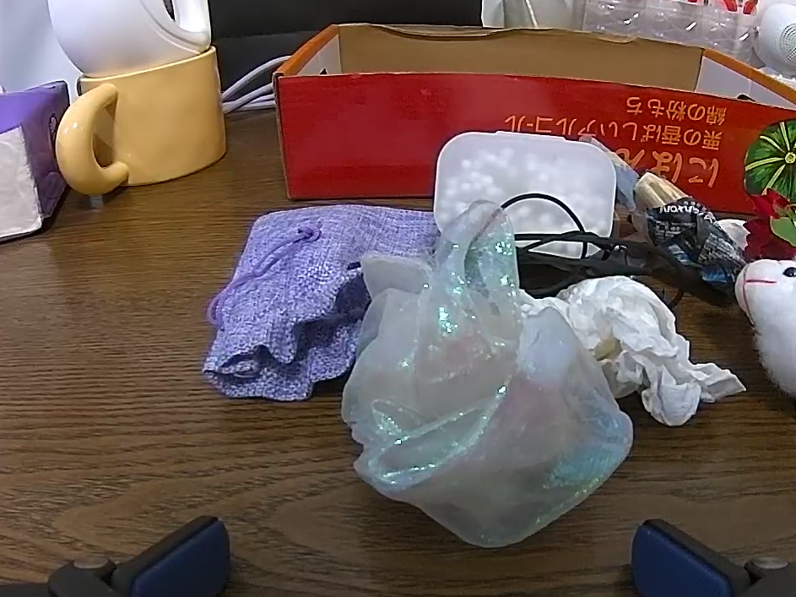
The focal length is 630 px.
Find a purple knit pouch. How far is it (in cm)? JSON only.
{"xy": [289, 312], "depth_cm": 20.6}
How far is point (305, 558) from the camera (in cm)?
16.2
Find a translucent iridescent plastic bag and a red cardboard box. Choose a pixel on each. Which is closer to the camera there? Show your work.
Translucent iridescent plastic bag: at (481, 414), depth ≈ 14.3 cm
Red cardboard box: at (369, 101), depth ≈ 30.3 cm
Comparison: 14.3 < 30.3
Closer: translucent iridescent plastic bag
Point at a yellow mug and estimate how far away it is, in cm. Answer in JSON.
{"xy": [153, 124], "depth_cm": 34.4}
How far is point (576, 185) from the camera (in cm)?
22.6
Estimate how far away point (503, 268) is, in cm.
15.5
